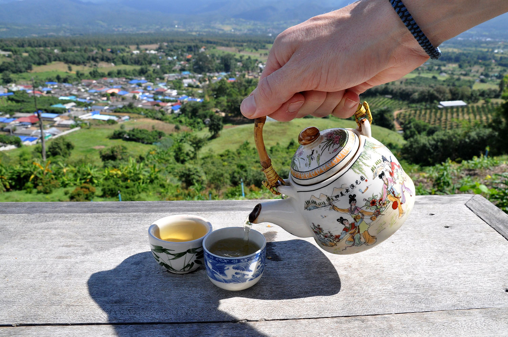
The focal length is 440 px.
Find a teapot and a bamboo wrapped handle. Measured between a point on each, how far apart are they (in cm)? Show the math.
Teapot: pixel (337, 187), depth ≈ 43.5 cm
Bamboo wrapped handle: pixel (301, 140), depth ≈ 47.0 cm
Offset in the image plane ≈ 5.8 cm
Depth offset = 47.0 − 43.5 = 3.5 cm
Total distance = √(offset in the image plane² + depth offset²) = √(5.8² + 3.5²) = 6.8 cm
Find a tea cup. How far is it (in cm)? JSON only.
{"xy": [235, 265], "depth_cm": 45.1}
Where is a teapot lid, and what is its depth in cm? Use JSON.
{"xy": [322, 154], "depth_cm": 45.3}
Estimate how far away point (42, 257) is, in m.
0.552
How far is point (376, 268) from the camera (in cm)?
52.3
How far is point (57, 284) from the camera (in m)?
0.497
